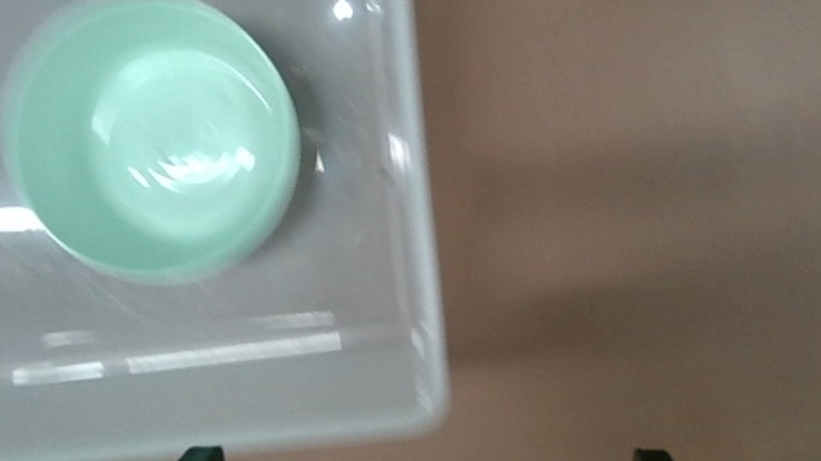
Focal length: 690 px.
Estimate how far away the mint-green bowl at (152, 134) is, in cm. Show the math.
True size ≈ 14.5 cm
Edge pixels: (64, 11), (238, 259)
Size in the image = √((238 - 64)² + (259 - 11)²) = 303 px
Distance = focal length × true size / size in the image = 690 × 14.5 / 303 = 33.0 cm
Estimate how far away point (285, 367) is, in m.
0.330
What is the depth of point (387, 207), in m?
0.344
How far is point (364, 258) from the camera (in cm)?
34.5
